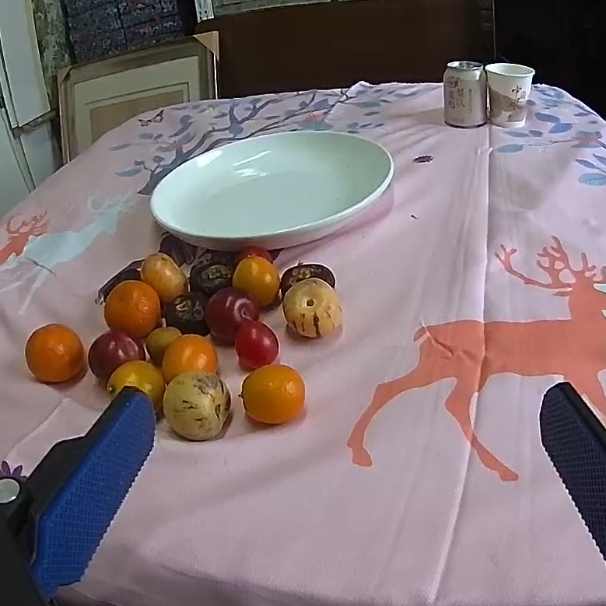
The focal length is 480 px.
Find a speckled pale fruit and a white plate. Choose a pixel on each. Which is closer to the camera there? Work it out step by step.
Speckled pale fruit: at (310, 308), depth ≈ 31.6 cm
White plate: at (288, 189), depth ≈ 52.3 cm
Depths: 31.6 < 52.3
Closer to the camera: speckled pale fruit
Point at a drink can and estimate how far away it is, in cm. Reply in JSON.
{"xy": [465, 76], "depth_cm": 63.0}
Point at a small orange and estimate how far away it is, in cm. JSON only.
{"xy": [55, 350], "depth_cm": 28.8}
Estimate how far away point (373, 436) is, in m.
0.249
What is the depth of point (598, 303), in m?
0.323
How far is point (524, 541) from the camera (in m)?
0.180
